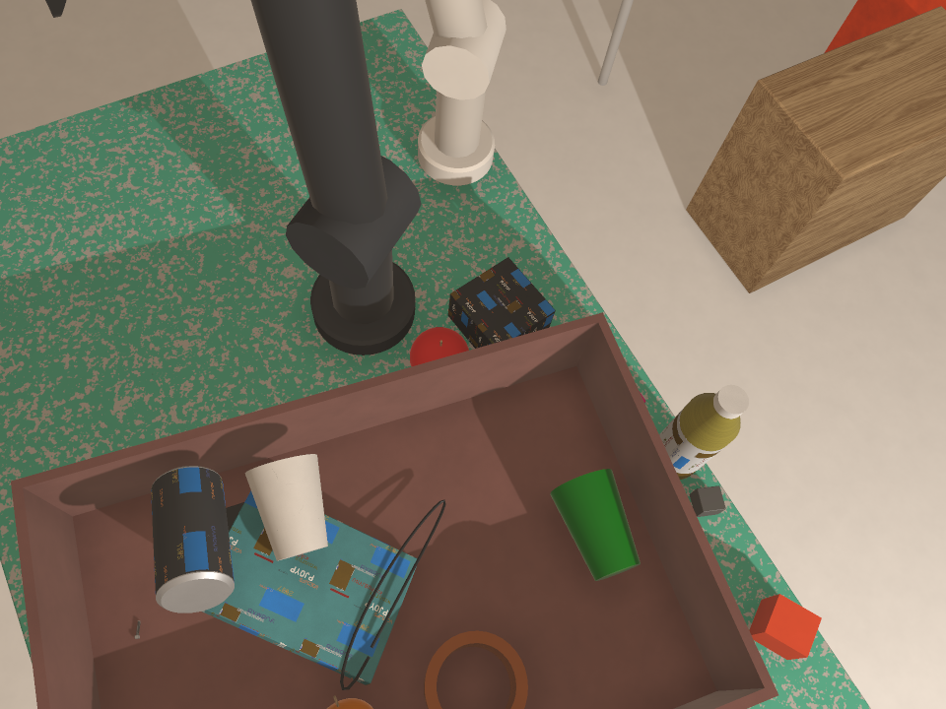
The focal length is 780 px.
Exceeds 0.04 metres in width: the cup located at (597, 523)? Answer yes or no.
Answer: Yes.
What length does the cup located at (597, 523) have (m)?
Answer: 0.103 metres.
